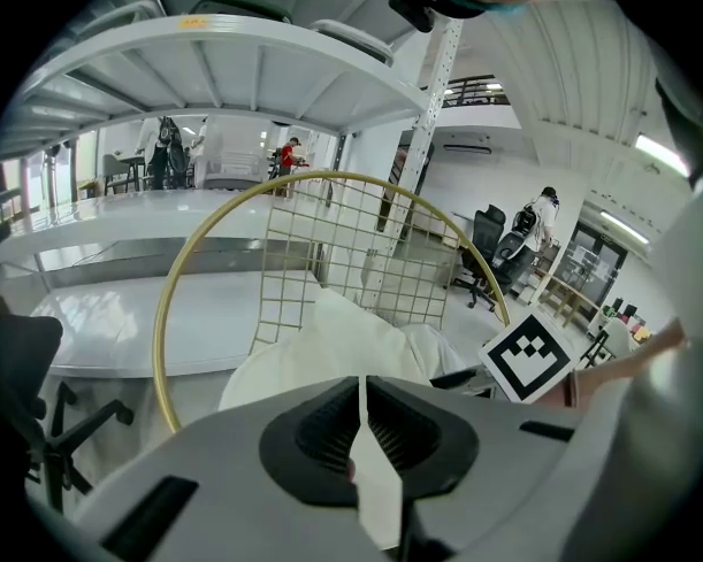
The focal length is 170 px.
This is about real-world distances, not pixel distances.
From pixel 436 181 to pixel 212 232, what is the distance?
18.363 feet

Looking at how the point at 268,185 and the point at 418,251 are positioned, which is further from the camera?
the point at 418,251

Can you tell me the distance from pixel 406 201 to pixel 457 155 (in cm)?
518.0

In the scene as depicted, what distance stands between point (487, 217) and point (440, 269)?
0.868 meters

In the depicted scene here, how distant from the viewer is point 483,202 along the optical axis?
3302mm

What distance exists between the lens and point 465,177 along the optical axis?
3.607 meters

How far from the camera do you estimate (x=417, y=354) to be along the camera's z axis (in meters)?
0.281

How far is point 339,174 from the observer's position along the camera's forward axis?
286 mm

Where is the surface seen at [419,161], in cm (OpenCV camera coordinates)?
(18.2, -33.1, 41.1)

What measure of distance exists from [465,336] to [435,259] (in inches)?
43.09

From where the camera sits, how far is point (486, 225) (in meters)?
1.723

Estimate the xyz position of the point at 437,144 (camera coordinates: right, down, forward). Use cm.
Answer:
(234.8, -387.2, 390.0)

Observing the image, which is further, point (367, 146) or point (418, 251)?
point (418, 251)

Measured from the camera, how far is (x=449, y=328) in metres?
1.257

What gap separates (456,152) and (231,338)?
578.6 centimetres

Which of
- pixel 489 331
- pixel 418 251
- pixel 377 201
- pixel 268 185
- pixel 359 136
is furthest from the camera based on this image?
pixel 418 251

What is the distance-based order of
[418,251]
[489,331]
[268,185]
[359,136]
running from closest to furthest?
[268,185] < [359,136] < [489,331] < [418,251]

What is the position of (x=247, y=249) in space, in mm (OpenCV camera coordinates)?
(-572, -176, 891)

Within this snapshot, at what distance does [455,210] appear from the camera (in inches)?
156.95

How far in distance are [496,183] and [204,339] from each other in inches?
201.89

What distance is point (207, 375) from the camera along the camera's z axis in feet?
1.535

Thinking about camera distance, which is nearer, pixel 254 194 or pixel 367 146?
pixel 254 194

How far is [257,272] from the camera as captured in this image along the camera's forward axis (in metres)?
0.944
